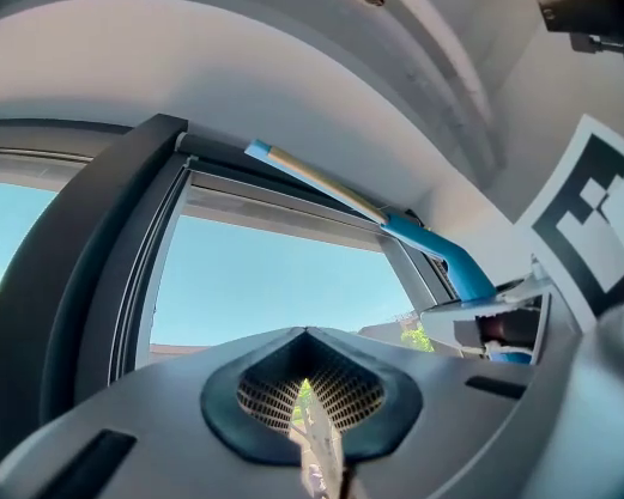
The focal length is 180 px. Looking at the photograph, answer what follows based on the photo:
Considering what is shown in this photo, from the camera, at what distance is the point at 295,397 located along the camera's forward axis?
9.6 centimetres

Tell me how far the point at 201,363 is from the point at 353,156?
0.530 metres

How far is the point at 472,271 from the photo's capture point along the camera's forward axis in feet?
0.409

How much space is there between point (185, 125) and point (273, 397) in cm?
43.4

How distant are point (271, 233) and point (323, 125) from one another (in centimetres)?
29.3

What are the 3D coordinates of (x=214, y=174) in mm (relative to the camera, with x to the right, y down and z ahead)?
(-162, -126, 267)

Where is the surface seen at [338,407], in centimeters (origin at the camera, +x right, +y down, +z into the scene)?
(1.5, 8.5, 8.0)

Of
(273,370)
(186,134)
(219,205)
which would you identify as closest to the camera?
(273,370)

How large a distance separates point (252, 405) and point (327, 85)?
1.644 ft

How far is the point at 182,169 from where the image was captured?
230 millimetres

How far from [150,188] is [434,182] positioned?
0.853 metres

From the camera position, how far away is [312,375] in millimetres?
99

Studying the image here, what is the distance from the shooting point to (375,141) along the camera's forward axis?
17.71 inches

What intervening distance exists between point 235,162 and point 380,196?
49.8 cm

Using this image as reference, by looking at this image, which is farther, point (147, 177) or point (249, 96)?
point (249, 96)

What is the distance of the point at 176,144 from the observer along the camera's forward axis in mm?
231

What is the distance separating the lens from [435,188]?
65.5 centimetres

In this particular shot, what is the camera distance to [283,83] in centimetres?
28.9

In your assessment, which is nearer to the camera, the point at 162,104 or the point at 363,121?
the point at 162,104

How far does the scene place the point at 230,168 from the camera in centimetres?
28.4

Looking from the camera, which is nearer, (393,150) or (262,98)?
(262,98)

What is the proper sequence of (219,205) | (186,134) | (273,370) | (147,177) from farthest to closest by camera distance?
(219,205)
(186,134)
(147,177)
(273,370)

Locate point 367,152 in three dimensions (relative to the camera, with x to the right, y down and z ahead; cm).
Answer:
(15.8, -27.4, 46.7)
